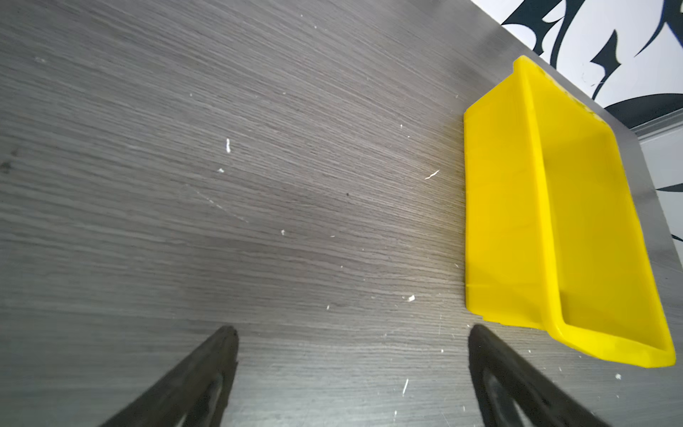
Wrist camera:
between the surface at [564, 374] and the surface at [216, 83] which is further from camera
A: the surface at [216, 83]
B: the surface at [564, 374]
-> B
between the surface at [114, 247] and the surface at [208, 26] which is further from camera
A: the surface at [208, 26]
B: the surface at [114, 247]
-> A
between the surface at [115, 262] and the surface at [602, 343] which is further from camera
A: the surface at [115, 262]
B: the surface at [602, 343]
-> B
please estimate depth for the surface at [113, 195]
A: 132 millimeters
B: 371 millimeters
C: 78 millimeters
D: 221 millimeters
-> A
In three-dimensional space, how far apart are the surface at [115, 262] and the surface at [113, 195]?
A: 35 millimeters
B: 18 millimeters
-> A
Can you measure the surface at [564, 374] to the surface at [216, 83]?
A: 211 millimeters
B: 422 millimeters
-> B
